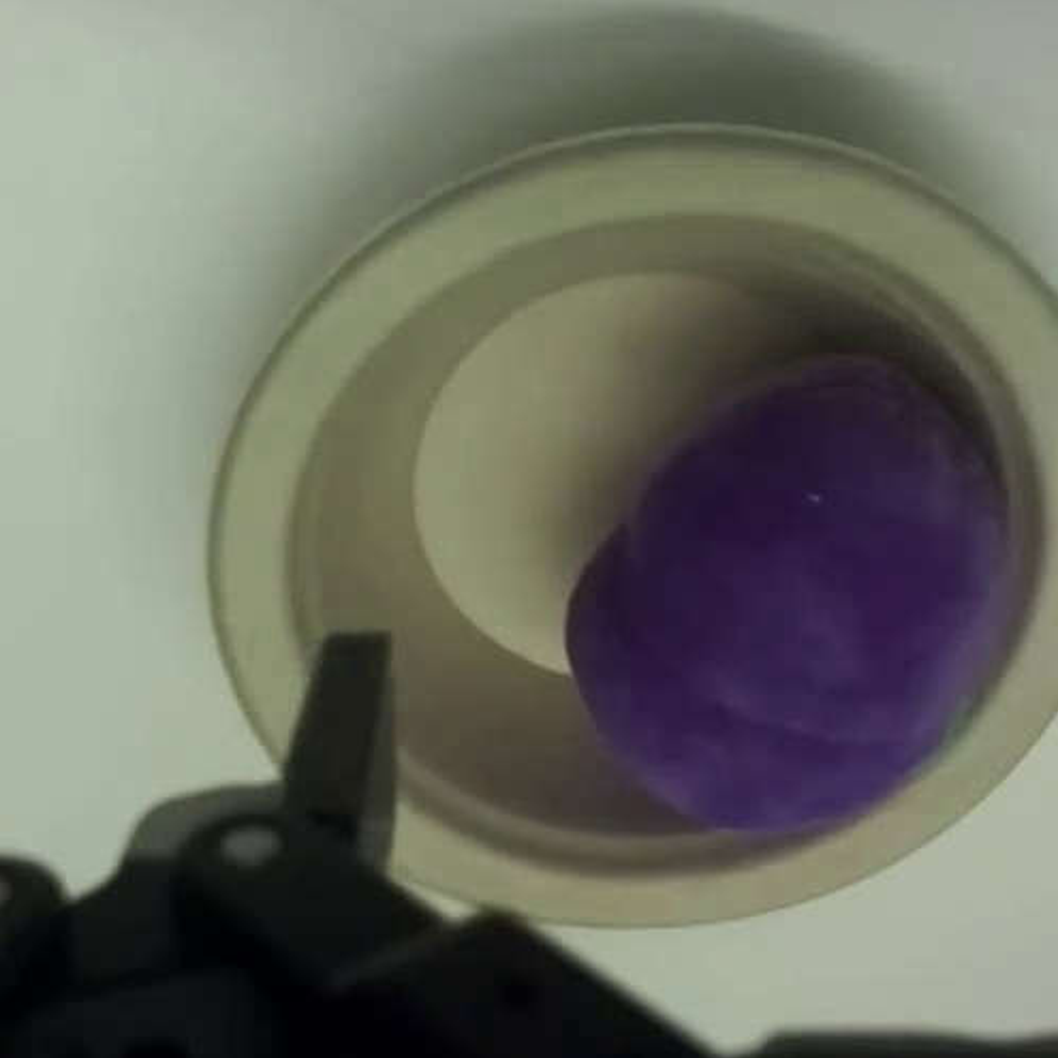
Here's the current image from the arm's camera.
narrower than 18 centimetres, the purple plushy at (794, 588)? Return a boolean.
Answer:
True
